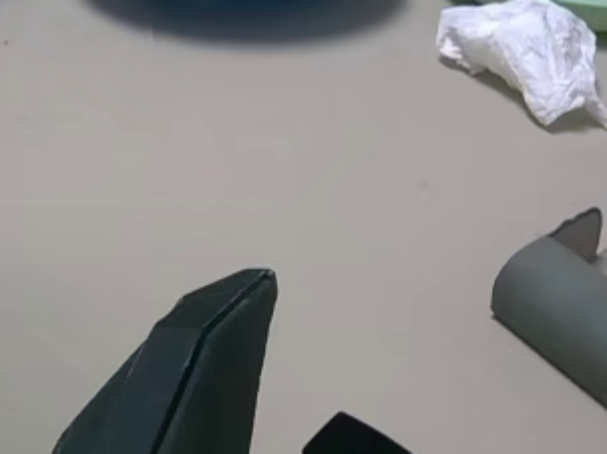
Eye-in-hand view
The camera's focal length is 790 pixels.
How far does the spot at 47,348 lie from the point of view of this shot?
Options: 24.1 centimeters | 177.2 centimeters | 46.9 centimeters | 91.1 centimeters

24.1 centimeters

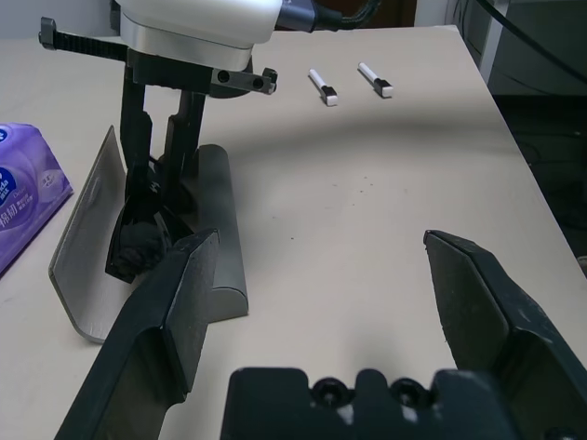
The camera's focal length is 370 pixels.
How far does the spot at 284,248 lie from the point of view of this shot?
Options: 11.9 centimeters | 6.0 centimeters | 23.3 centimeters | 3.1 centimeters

23.3 centimeters

